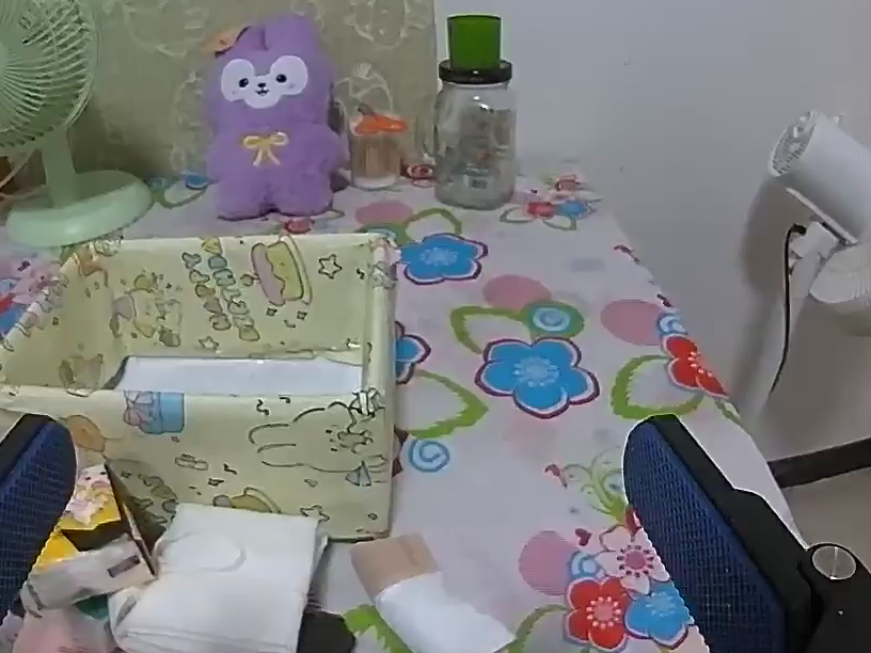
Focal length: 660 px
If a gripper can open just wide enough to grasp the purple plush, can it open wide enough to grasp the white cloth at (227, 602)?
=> yes
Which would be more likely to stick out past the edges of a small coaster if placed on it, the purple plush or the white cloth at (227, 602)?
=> the purple plush
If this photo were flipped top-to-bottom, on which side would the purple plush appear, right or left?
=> left
